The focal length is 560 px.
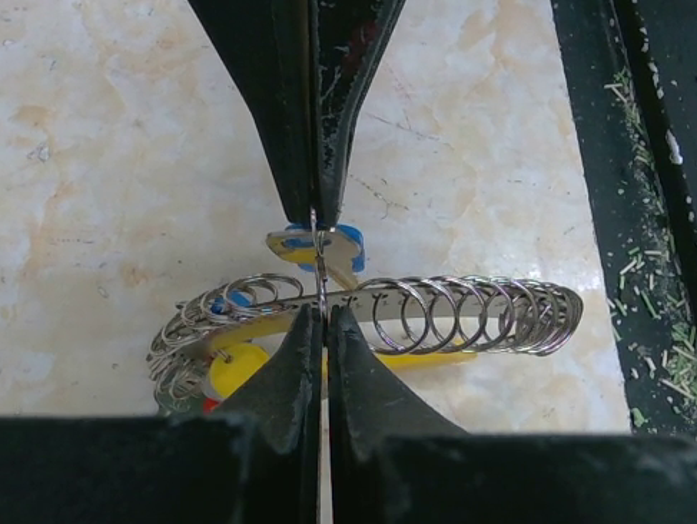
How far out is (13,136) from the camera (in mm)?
279

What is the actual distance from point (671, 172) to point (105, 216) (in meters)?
0.268

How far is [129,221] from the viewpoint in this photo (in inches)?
10.20

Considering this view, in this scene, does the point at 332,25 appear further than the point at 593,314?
No

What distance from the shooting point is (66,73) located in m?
0.293

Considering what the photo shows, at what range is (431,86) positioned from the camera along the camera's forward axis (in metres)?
0.282

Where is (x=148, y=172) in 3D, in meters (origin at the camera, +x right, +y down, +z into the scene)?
(-0.098, -0.044, 0.269)

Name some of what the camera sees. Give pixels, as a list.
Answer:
- thin grey wire keyring (321,271)

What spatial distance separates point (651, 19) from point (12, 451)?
13.47 inches

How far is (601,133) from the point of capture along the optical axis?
0.287 metres

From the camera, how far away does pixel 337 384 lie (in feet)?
0.309

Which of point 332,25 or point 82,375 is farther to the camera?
point 82,375

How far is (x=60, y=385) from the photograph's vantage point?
0.231 metres

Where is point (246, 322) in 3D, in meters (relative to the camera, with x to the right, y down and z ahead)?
(-0.028, 0.017, 0.154)

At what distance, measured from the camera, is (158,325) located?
0.240m

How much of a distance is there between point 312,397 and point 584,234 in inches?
7.79

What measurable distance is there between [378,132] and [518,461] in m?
0.251
